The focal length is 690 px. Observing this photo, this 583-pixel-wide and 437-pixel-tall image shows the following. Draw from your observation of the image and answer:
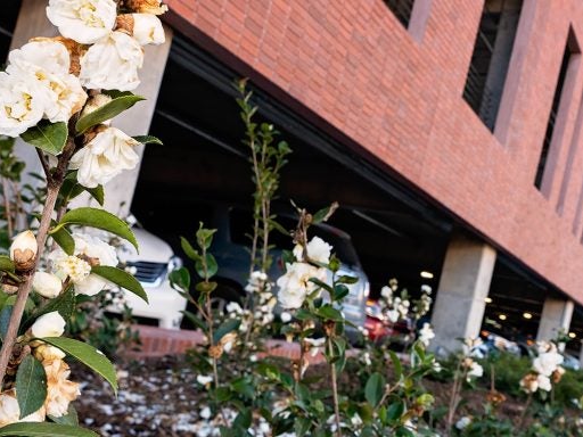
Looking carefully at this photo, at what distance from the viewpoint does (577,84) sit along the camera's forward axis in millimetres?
13824

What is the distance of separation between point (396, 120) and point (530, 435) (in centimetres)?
444

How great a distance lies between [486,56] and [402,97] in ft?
29.3

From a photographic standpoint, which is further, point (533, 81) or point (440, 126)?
point (533, 81)

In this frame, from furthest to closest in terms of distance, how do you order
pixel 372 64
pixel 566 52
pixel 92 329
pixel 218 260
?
pixel 566 52 > pixel 218 260 > pixel 372 64 > pixel 92 329

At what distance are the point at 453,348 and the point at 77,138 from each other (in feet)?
38.4

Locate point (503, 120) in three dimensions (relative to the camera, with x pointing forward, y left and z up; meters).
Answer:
(10.82, -3.40, 1.58)

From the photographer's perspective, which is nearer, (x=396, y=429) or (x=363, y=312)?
(x=396, y=429)

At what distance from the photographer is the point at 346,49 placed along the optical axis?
661 centimetres

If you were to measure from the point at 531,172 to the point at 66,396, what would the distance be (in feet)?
40.6

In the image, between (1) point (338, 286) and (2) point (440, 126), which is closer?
(1) point (338, 286)

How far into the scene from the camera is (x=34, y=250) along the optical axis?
969mm

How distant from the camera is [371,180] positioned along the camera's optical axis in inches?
344

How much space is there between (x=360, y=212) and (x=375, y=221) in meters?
2.65

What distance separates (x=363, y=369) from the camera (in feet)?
12.9

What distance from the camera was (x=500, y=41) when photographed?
11561 mm

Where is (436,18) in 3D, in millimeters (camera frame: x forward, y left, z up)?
(8032, -1715, 2363)

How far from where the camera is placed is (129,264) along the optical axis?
6.48 meters

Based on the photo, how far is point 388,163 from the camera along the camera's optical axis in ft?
25.4

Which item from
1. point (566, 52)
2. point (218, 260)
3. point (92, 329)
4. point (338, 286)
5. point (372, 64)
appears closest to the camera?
point (338, 286)

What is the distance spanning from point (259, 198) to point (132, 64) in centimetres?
312

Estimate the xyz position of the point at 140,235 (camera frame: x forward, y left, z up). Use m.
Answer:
(7.18, 1.54, -0.17)

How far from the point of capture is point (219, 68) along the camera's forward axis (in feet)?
19.1
